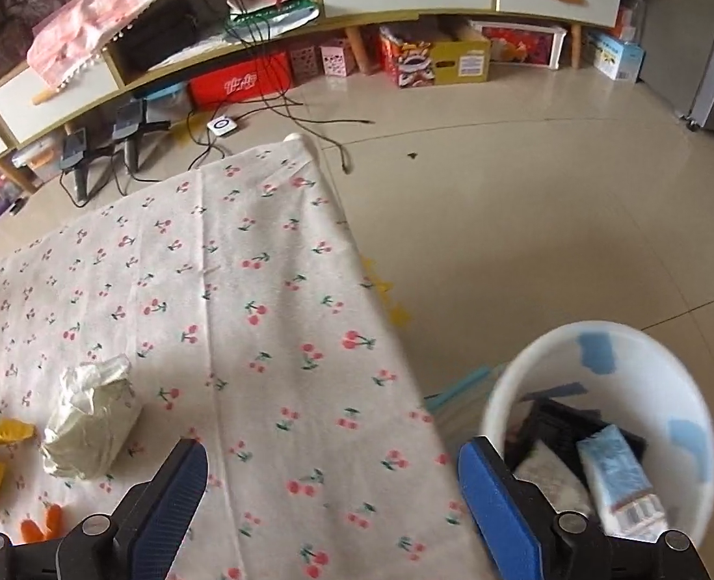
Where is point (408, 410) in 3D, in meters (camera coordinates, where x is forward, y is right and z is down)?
(0.211, 0.029, 0.065)

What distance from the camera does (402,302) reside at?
618 mm

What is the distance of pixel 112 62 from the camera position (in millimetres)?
756

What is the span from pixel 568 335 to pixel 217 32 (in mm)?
1080

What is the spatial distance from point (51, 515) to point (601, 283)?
2.580 ft

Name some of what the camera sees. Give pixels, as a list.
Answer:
- round white plastic trash bin [696, 395]

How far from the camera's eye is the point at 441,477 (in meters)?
0.19

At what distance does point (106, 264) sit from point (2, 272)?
0.561 feet

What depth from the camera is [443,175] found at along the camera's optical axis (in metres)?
0.78

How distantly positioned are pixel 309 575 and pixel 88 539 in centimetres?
14.3

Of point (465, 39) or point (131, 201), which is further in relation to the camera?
point (465, 39)

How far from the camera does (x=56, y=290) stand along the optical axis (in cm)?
28.0

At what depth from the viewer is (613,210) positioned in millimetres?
715

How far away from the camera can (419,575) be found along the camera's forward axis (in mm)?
160

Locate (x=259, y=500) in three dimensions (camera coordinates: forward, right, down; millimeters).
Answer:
(182, -50, 108)

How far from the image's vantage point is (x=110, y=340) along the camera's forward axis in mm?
246

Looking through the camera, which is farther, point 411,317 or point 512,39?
point 512,39

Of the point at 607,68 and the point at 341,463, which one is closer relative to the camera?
the point at 341,463
